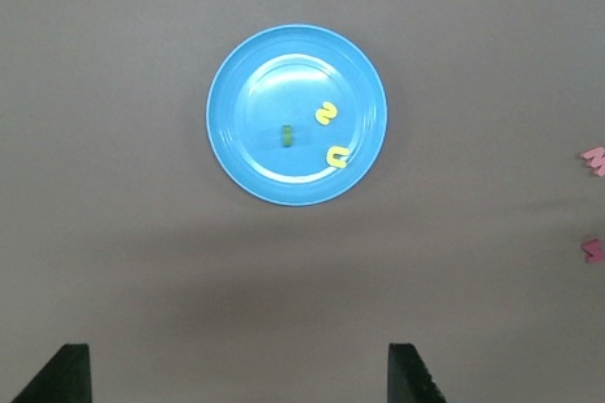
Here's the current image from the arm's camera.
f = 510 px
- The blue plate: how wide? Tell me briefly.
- Just about 198 millimeters.
